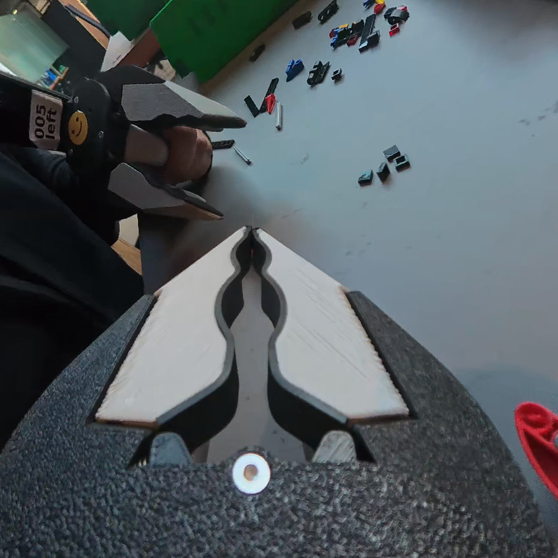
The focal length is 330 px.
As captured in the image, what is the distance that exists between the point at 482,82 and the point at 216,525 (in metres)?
0.25

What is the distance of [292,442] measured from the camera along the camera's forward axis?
0.16 meters

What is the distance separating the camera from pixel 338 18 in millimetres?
336

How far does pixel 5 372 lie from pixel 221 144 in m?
0.27

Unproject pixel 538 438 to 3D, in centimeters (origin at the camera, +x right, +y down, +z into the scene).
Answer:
(6.2, 3.8, 8.6)

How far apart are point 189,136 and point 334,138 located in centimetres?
12.3

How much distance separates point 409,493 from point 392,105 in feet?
0.79

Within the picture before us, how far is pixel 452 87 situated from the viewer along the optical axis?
207mm

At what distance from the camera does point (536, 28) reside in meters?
0.19

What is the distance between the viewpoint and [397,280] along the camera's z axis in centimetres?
16.7

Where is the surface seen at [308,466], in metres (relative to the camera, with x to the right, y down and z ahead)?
(0.004, 0.030, 0.055)

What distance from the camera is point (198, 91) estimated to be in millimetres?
480

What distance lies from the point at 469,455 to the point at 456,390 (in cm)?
1.4

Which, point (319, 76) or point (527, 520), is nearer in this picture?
point (527, 520)

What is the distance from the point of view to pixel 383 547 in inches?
1.86

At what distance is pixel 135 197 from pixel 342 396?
0.21 meters

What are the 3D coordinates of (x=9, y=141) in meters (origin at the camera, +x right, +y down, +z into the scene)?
(-0.186, -0.096, 0.205)

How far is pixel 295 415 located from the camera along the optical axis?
0.07 m

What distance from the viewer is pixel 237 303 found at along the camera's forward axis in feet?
0.35
